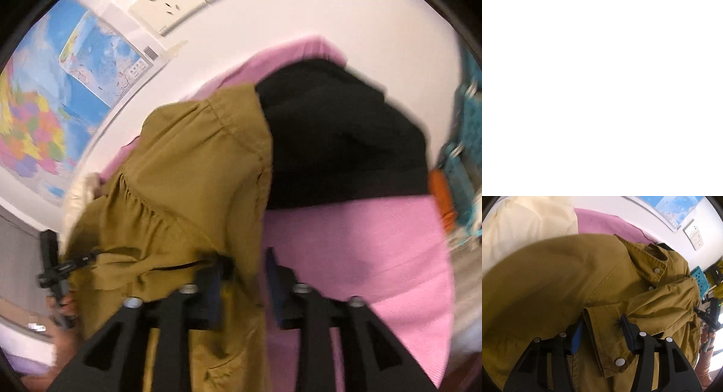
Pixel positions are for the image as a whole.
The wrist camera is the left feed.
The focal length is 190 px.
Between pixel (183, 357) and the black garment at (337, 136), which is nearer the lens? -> pixel (183, 357)
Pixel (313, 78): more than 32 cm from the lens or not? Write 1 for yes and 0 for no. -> 0
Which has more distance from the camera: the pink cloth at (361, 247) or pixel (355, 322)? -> pink cloth at (361, 247)
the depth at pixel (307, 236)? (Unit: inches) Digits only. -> 5.4
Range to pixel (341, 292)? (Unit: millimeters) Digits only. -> 115
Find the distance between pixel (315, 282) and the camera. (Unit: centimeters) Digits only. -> 12.6
